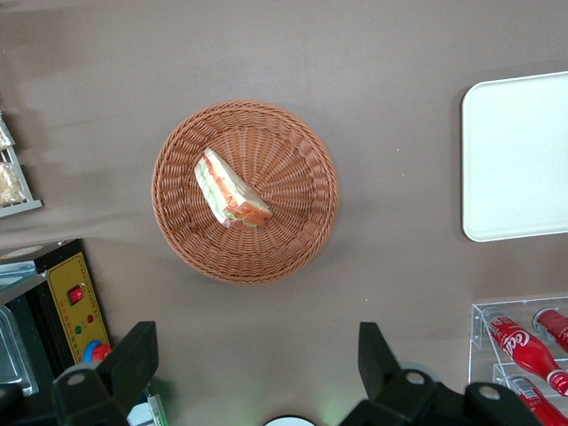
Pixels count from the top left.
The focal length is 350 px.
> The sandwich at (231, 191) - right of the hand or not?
no
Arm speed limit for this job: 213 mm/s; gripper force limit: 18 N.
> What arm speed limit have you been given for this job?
213 mm/s
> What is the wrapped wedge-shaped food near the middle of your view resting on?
It is resting in a round woven basket.
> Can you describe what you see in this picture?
A grey surface seen from above holds a round woven basket with a wrapped sandwich in it, a pale tray, a clear container of red bottles and a black and yellow machine, with dark gripper fingers at the bottom edge.
